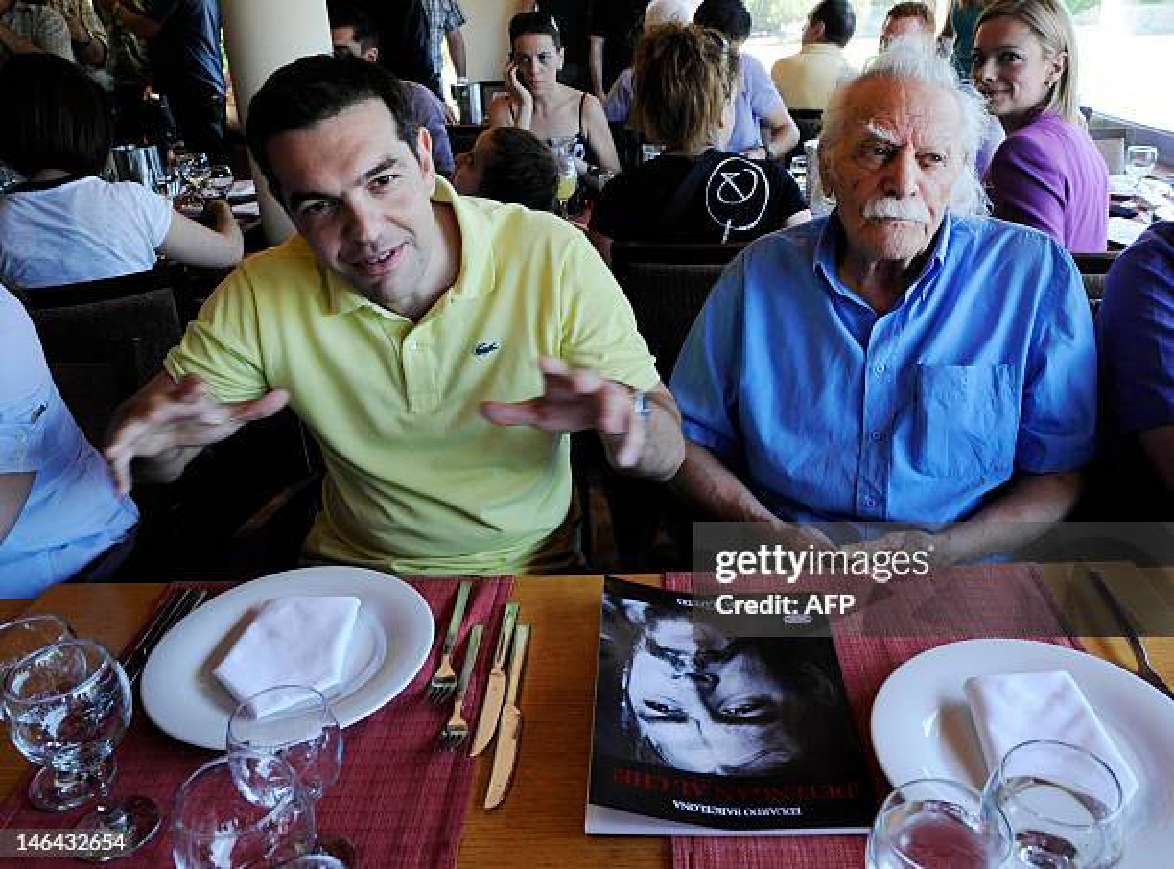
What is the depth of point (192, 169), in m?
3.938
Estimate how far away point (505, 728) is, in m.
0.969
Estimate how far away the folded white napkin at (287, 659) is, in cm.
109.1
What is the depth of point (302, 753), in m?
0.908
